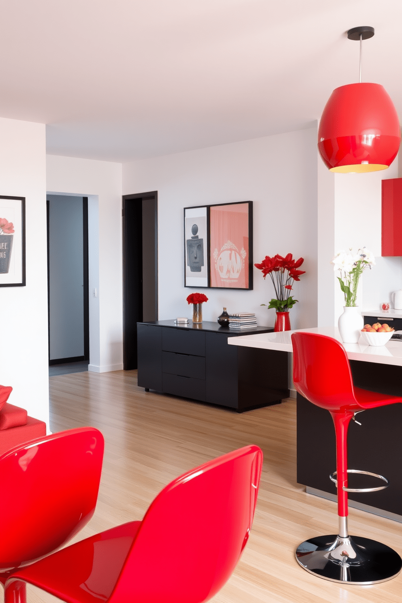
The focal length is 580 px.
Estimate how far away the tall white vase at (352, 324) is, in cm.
303.5
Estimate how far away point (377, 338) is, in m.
2.90
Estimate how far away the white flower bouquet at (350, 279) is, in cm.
296.5
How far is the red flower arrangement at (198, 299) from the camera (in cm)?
602.7
